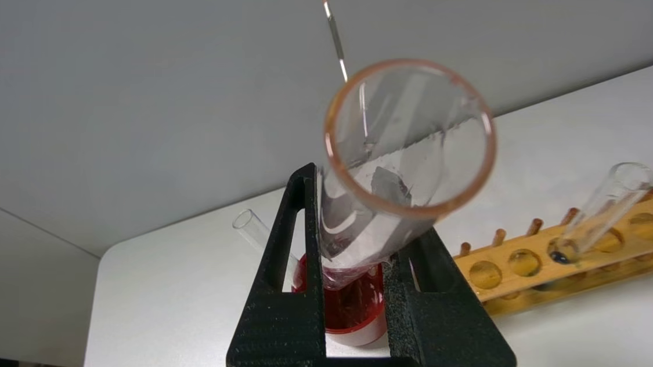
Let me know the depth of the point at (240,162).
A: 17.3 inches
B: 34.4 inches
C: 8.7 inches
D: 4.4 inches
Answer:
A
More than 34 inches between the camera and the dark red cup at (351,314)?
A: No
B: Yes
Answer:
A
Tell me the distance from the viewpoint to the rack at (587,259).
A: 10.8 inches
B: 21.9 inches
C: 5.3 inches
Answer:
A
